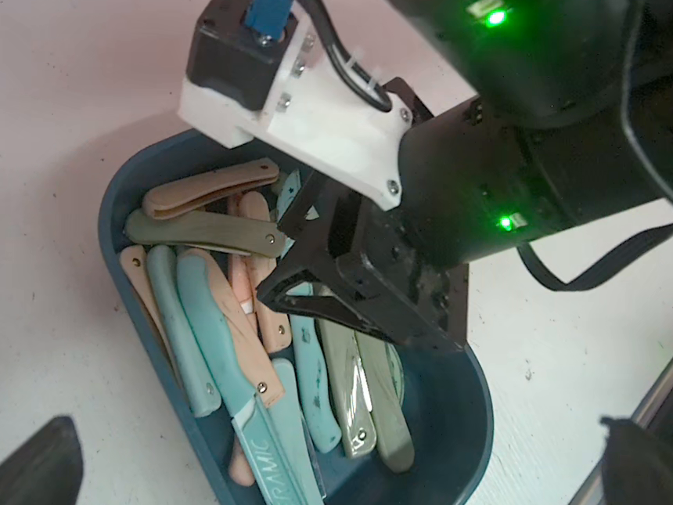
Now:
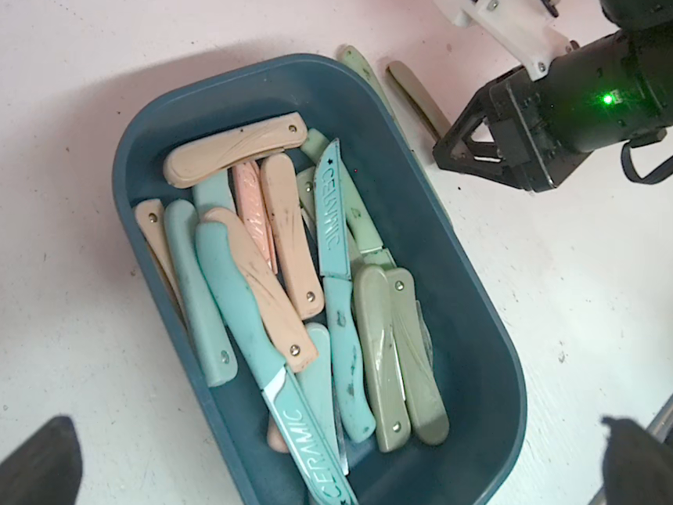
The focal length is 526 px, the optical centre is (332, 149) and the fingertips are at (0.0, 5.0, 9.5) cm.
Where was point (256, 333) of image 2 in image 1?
[230, 366]
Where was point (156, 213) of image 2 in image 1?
[139, 258]
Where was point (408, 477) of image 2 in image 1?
[377, 503]
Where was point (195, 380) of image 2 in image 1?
[180, 410]
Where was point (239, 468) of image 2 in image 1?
[223, 488]
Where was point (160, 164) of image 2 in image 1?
[142, 205]
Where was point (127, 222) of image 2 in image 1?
[111, 263]
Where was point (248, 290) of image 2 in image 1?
[223, 325]
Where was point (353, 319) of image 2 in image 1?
[320, 349]
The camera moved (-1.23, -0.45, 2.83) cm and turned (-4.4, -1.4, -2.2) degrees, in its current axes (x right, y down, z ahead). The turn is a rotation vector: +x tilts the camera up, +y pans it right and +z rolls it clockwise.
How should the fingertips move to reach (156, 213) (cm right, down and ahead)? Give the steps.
In image 1: (139, 258)
Lens distortion: small, but non-square pixels can throw off triangulation
Depth ≈ 29.1 cm
Right of the camera ≈ -9.8 cm
Down from the camera ≈ 3.3 cm
Offset = (right, down, depth) − fingertips = (-9.8, 3.3, 29.1) − (0.0, 5.0, 9.5) = (-9.8, -1.7, 19.6) cm
Between the fingers? no
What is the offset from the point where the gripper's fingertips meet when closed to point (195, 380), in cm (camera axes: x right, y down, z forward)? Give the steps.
In image 1: (180, 410)
Lens distortion: small, but non-square pixels can throw off triangulation
Depth ≈ 23.0 cm
Right of the camera ≈ -6.0 cm
Down from the camera ≈ 9.5 cm
Offset = (right, down, depth) − fingertips = (-6.0, 9.5, 23.0) − (0.0, 5.0, 9.5) = (-6.0, 4.5, 13.5) cm
Between the fingers? no
